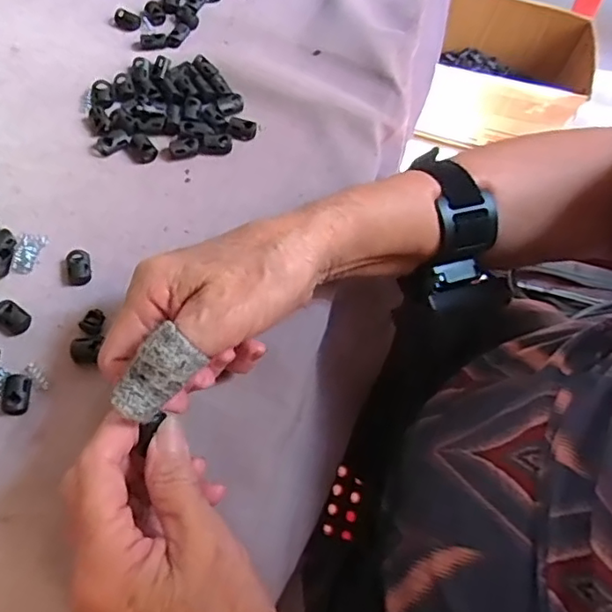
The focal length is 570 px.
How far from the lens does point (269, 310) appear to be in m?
0.250

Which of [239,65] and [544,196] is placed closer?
[544,196]

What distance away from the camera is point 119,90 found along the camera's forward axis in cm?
39.4

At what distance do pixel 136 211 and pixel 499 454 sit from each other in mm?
251

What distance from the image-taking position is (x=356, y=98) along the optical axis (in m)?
0.414

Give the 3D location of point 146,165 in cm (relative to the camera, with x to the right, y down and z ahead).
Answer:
(-10.9, -9.7, 37.4)

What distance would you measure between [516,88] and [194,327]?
97.7cm

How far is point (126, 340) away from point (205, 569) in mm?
100

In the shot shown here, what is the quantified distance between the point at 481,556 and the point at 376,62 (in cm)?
33.7

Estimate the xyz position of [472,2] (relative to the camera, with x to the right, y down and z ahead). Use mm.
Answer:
(337, -622, 1154)

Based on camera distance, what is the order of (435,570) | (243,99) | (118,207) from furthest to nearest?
(243,99)
(118,207)
(435,570)

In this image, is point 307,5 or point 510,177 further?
point 307,5

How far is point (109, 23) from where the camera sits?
43.0 centimetres

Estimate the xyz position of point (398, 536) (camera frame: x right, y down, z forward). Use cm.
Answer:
(4.9, 12.5, 33.7)

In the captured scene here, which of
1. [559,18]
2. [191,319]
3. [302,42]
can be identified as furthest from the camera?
[559,18]

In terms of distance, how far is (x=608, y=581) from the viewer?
0.775 feet

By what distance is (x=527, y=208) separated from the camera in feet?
1.064

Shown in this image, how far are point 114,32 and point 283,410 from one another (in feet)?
1.078

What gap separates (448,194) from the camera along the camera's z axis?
1.015ft

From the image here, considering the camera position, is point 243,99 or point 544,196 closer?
point 544,196

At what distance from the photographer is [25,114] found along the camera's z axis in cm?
38.3

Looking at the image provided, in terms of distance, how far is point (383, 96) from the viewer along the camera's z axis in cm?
42.4

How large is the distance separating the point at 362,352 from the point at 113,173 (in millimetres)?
213
